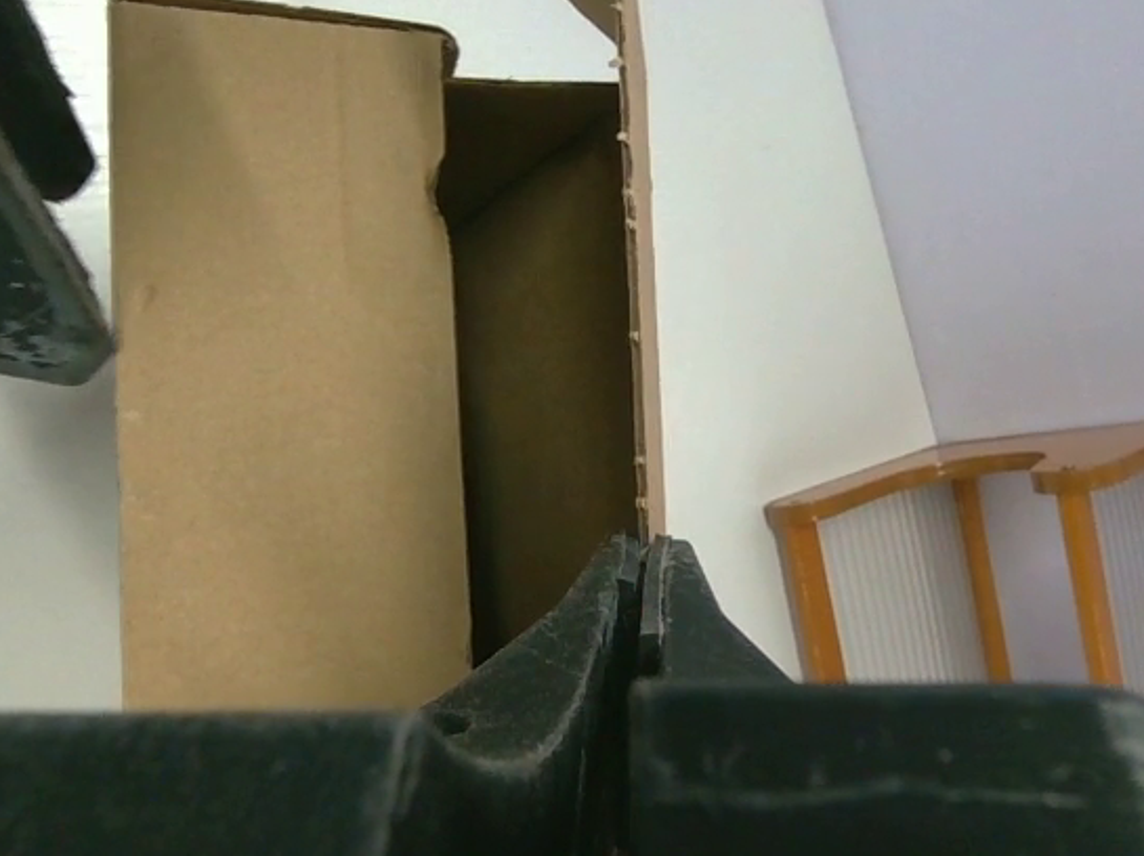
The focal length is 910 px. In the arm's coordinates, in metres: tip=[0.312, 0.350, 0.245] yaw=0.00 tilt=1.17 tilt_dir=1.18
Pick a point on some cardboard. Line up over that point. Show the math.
Cardboard: pixel (376, 248)
Spot straight below the gripper: (485, 563)
Error right in the picture ≈ -0.030 m
Error up in the picture ≈ 0.059 m
Picture right, in the arm's axes = (cos(yaw), sin(yaw)) = (cos(0.00), sin(0.00)) = (1.000, 0.000)
Picture up, in the arm's axes = (-sin(yaw), cos(yaw)) = (0.000, 1.000)
Move = error right × picture right + error up × picture up = -0.030 × (1.000, 0.000) + 0.059 × (0.000, 1.000) = (-0.030, 0.059) m
Target = tip + move = (0.312, 0.350) + (-0.030, 0.059) = (0.282, 0.409) m
Length of the move = √((-0.030)² + 0.059²) = 0.066 m
Already lined up (within 0.02 m)? 0.066 ≥ 0.02, so no
